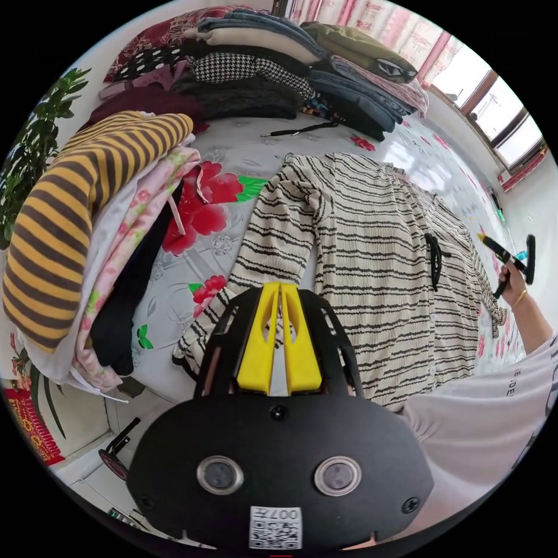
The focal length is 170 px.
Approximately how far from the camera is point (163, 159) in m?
0.137

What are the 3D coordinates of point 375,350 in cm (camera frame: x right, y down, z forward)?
(15.5, 11.5, 22.6)

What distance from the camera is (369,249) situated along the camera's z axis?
0.263 meters

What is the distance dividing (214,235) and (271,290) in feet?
0.601

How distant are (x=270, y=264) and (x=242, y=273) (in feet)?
0.138

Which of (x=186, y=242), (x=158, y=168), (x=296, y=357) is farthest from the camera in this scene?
(x=186, y=242)

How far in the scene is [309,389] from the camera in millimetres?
59

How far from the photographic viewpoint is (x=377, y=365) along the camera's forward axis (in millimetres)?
218

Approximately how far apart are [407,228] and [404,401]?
339mm

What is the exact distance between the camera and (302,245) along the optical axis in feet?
0.839

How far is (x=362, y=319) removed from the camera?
0.236 m

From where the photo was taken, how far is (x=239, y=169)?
0.284 meters

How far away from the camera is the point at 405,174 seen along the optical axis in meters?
0.356

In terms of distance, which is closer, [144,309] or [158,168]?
[158,168]

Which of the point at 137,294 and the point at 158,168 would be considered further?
the point at 137,294

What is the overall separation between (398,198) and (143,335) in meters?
0.570

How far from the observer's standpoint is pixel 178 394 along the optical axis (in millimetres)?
186

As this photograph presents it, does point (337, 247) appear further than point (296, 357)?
Yes

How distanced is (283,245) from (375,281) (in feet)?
0.538

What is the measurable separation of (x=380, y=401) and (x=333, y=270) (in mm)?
242

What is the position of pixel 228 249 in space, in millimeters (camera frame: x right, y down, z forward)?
(-78, -46, 246)

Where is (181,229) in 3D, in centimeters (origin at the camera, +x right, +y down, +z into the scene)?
(-15.2, -7.7, 22.9)

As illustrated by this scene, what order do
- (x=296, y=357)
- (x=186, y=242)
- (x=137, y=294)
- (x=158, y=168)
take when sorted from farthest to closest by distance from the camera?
(x=186, y=242), (x=137, y=294), (x=158, y=168), (x=296, y=357)
